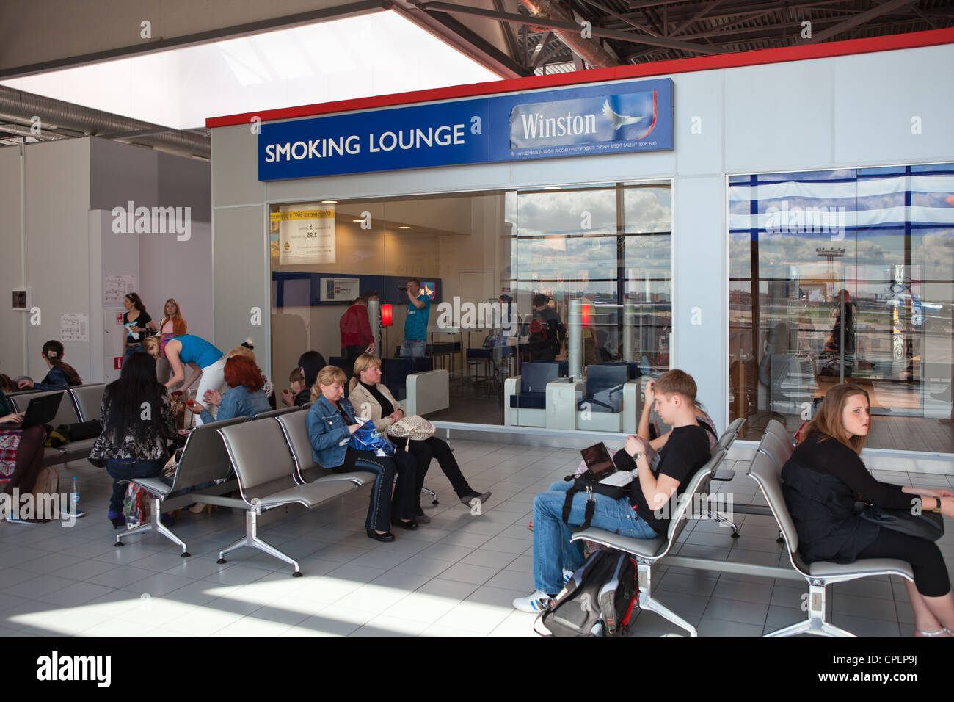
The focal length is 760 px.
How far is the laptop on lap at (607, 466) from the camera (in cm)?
416.4
